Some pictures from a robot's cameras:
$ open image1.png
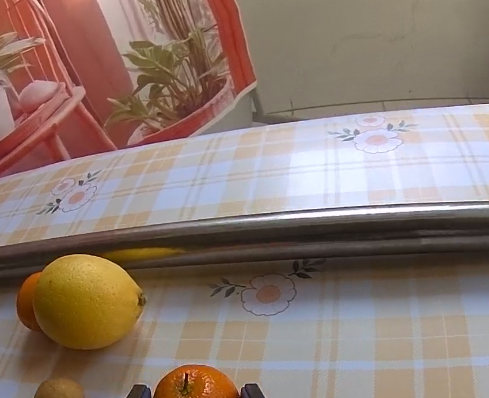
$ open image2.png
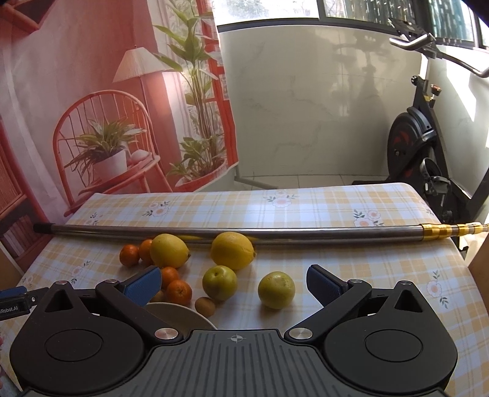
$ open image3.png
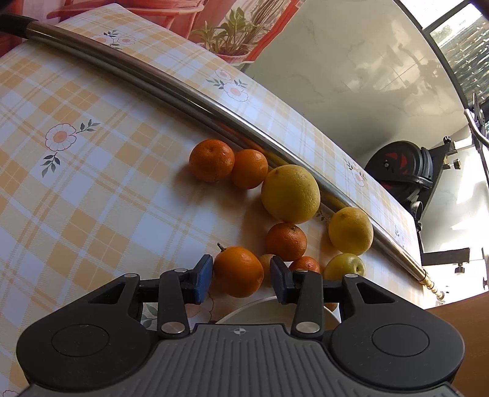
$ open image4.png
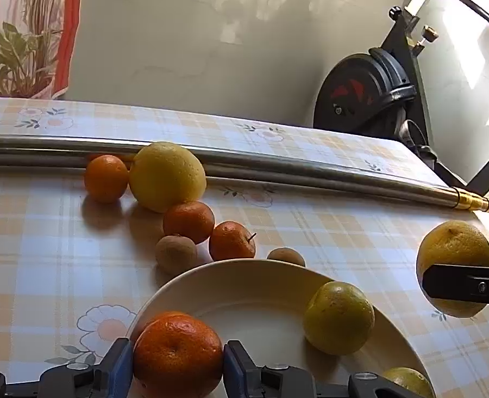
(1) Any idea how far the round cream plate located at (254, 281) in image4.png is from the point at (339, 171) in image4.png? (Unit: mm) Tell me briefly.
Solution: Somewhere around 217 mm.
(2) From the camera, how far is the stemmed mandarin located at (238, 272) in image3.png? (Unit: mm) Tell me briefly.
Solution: It's 144 mm away.
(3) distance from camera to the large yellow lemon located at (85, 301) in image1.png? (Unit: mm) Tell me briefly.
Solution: 208 mm, roughly.
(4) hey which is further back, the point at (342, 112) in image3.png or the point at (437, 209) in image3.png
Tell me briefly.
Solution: I think the point at (342, 112) in image3.png.
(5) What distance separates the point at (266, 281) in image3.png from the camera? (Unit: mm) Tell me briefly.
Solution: That's 189 mm.
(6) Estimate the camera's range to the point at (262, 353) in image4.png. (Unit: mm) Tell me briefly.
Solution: 237 mm, roughly.
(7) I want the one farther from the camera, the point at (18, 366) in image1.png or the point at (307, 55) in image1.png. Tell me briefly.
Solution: The farther one is the point at (307, 55) in image1.png.
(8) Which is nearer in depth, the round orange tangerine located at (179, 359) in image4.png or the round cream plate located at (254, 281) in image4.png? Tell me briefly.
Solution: The round orange tangerine is closer to the camera.
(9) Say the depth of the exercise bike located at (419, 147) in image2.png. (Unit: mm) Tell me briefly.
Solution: Depth: 735 mm.
